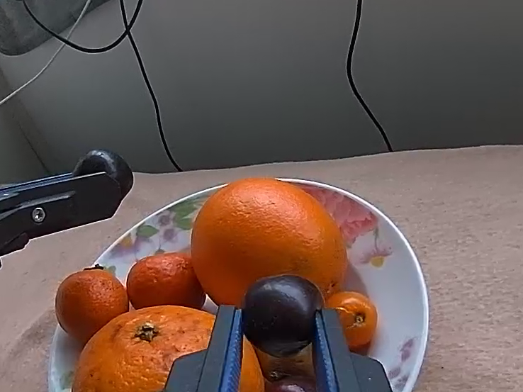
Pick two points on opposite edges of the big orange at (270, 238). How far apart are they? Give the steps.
Real size ≈ 6.7 cm
Edge pixels: (189, 247), (341, 231)
Size in the image = √((341 - 189)² + (247 - 231)²) = 153 px
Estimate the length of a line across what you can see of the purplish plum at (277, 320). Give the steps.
Real size ≈ 2.3 cm
Edge pixels: (269, 354), (290, 275)
Size in the image = √((290 - 269)² + (354 - 275)²) = 82 px
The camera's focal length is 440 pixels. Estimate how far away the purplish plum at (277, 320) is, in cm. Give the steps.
Distance from the camera = focal length · real size / size in the image = 440 · 2.3 / 82 = 12.3 cm
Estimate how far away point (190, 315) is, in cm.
15.6
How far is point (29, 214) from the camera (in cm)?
13.3
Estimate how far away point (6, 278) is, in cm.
30.2
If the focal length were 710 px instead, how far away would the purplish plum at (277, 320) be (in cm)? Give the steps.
Distance from the camera = focal length · real size / size in the image = 710 · 2.3 / 82 = 19.9 cm
